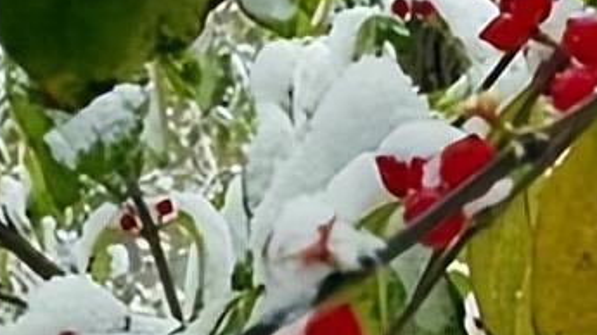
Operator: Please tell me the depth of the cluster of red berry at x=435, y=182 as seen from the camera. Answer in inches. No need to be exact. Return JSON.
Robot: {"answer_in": 14}
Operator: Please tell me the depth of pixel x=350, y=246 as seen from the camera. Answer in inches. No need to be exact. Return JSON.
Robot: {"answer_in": 14}
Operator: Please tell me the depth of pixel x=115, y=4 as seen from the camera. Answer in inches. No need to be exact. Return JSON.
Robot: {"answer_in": 14}
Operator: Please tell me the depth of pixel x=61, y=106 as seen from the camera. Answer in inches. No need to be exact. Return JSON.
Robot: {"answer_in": 14}
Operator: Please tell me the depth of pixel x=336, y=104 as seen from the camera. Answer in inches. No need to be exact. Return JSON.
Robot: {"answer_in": 14}
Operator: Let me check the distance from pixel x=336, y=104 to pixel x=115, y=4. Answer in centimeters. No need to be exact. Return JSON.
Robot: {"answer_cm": 3}
